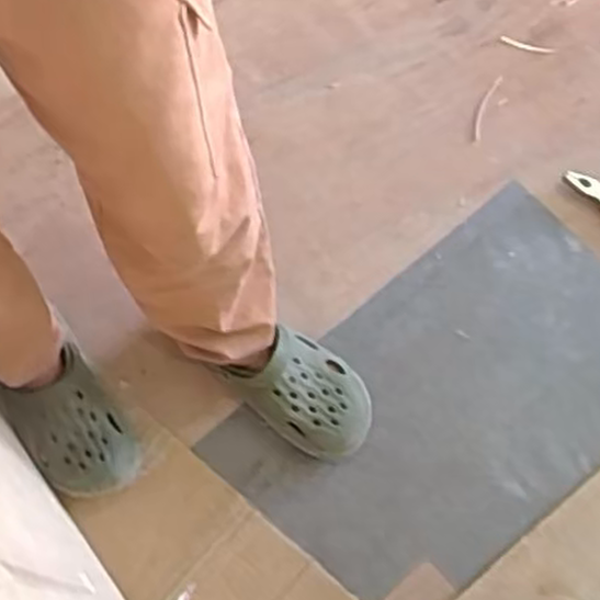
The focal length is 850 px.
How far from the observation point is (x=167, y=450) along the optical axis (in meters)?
1.011

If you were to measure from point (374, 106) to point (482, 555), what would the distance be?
0.631 metres

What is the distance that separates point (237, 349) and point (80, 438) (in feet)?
0.676

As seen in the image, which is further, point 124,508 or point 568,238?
point 568,238

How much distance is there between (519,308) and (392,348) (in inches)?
7.00

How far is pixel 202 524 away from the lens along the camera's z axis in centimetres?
97.3

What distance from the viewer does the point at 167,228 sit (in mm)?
722

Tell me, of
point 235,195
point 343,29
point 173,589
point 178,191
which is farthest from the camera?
point 343,29

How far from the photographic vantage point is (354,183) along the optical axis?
1.165m

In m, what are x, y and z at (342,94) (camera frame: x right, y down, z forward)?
(0.060, -0.291, 1.240)

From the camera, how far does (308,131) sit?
1203 millimetres

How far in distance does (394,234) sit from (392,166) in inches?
4.11

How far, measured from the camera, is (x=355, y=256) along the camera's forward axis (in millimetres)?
1121

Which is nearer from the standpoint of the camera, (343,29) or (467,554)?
(467,554)

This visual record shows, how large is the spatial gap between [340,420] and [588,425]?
310 mm

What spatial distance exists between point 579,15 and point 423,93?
10.77 inches

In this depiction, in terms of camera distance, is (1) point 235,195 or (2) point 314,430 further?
(2) point 314,430

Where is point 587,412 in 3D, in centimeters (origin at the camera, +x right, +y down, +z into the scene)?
(35.1, 13.9, 105.4)

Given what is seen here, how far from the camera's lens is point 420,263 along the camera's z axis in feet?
3.718

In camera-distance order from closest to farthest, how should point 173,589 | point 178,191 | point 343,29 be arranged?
point 178,191, point 173,589, point 343,29

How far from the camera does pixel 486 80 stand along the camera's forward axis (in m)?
1.248

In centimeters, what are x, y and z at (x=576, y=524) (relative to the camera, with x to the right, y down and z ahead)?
(32.0, 26.1, 98.8)

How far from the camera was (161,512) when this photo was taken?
3.207 ft
